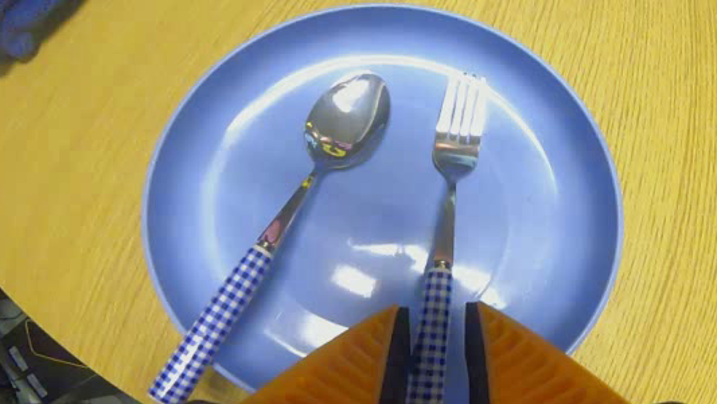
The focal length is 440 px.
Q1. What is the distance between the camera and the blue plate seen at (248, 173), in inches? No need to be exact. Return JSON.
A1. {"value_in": 8}

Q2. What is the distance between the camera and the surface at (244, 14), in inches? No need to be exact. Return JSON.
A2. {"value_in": 9}

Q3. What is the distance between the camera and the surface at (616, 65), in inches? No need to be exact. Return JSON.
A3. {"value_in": 8}

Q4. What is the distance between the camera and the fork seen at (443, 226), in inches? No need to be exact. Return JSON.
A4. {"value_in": 7}

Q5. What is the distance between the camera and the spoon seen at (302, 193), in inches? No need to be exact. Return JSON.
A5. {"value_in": 7}

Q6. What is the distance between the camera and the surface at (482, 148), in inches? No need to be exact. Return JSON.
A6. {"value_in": 8}

